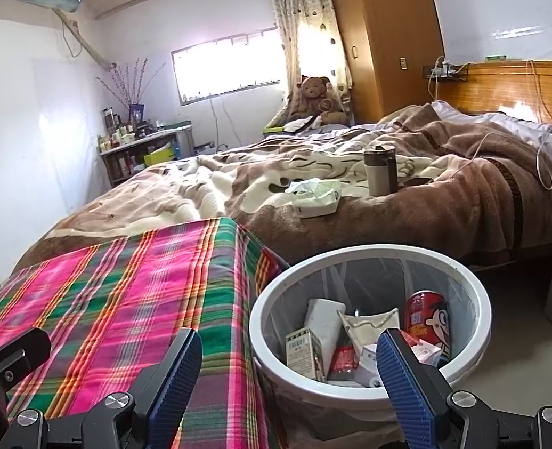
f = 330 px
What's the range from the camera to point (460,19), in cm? Its depth is about 150 cm.
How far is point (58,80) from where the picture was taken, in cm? Looks like 182 cm.
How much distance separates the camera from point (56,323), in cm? Maybe 37 cm.
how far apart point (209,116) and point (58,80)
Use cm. That's roughly 135 cm.
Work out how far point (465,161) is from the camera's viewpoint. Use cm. Point (465,161) sits about 76 cm away.
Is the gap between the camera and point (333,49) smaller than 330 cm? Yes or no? yes
